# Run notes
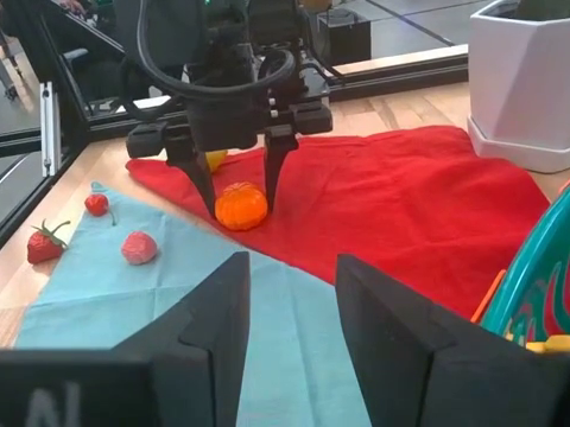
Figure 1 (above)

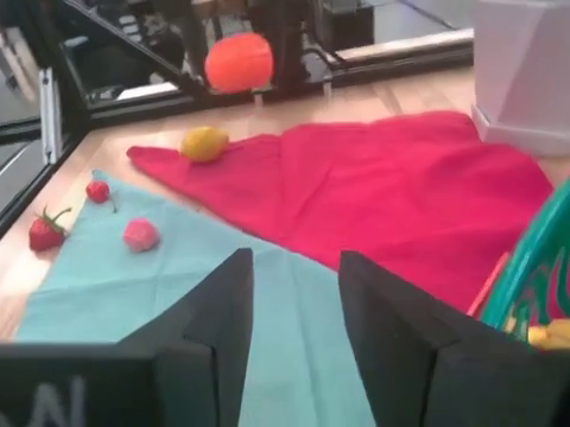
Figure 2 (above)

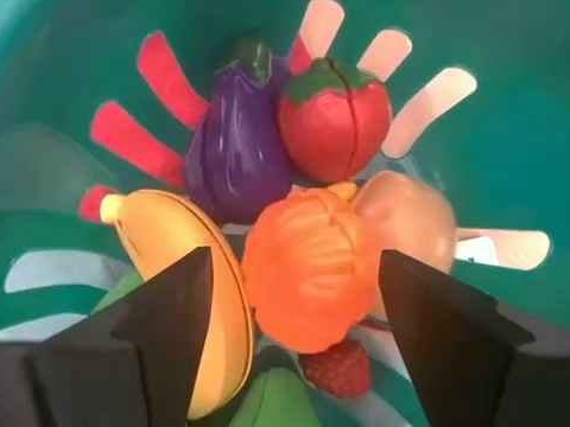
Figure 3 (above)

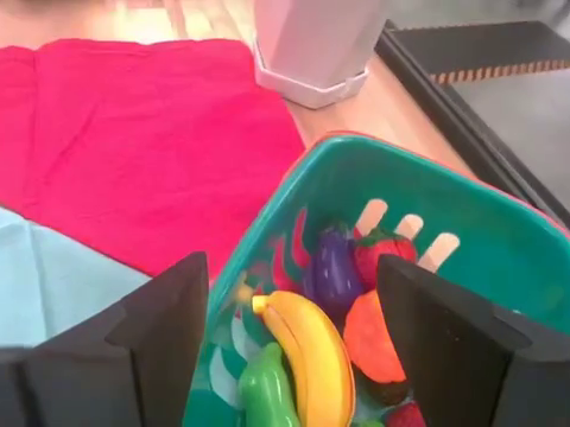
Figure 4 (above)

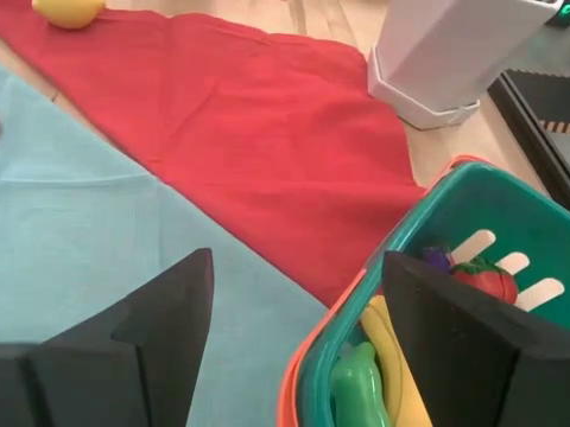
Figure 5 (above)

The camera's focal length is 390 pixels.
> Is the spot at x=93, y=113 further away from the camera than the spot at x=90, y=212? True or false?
true
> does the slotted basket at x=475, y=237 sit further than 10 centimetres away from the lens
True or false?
true
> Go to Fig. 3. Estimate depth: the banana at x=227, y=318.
I'd say 13.5 centimetres.
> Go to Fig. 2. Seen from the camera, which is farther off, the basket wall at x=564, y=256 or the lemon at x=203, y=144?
Farther: the lemon
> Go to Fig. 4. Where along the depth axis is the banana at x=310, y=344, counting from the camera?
It's 22.3 centimetres away.
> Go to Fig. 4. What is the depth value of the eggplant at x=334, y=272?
Around 25.9 centimetres.
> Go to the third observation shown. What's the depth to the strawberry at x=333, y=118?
About 14.1 centimetres.
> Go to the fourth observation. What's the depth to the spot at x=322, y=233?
27.6 centimetres from the camera.
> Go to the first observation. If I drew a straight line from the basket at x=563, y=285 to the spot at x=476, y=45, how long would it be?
roughly 25.1 centimetres
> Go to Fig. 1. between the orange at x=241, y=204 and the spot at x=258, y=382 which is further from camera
The more distant is the orange at x=241, y=204.
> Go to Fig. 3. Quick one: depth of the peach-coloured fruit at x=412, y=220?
About 14.3 centimetres.
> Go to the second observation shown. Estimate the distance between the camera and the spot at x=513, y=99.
Roughly 37.1 centimetres from the viewpoint.
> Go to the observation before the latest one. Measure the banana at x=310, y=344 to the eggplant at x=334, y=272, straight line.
Around 5.4 centimetres.
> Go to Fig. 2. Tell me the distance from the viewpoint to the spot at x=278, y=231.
34.9 centimetres.
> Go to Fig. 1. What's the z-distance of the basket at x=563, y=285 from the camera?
Its depth is about 23.8 centimetres.
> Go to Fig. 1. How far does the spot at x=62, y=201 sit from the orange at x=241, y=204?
It's about 27.8 centimetres.
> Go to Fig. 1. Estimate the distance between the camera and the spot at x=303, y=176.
43.5 centimetres or so.
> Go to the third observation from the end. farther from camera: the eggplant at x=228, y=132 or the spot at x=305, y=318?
The eggplant at x=228, y=132, by depth.
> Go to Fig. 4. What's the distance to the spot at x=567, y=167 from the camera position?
The spot at x=567, y=167 sits about 183.7 centimetres away.
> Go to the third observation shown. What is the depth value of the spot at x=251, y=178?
Somewhere near 14.6 centimetres.
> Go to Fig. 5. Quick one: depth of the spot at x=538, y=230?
Close to 27.2 centimetres.
